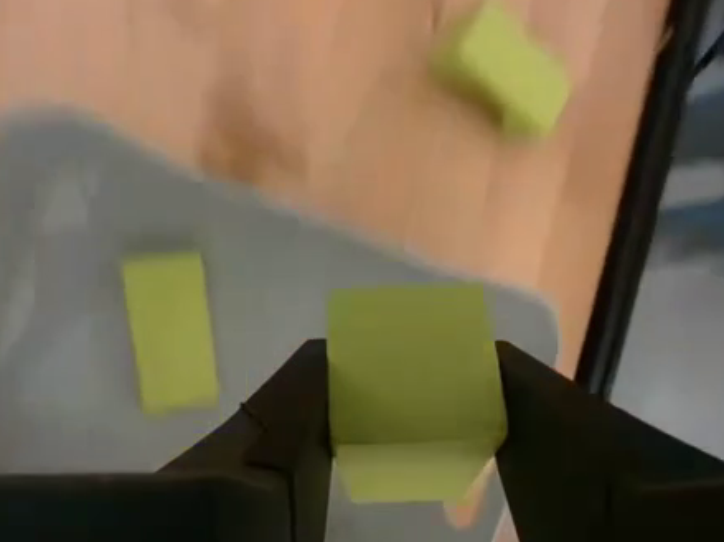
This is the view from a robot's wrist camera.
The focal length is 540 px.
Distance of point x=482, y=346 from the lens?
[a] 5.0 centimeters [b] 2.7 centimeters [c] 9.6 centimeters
[c]
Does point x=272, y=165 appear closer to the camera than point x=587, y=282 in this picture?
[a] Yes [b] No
[a]
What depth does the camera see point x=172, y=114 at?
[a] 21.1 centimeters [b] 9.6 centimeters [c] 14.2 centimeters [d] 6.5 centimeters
[a]
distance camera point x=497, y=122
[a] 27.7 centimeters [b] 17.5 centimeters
[a]
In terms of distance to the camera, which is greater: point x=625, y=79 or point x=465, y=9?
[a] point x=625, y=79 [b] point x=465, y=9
[a]
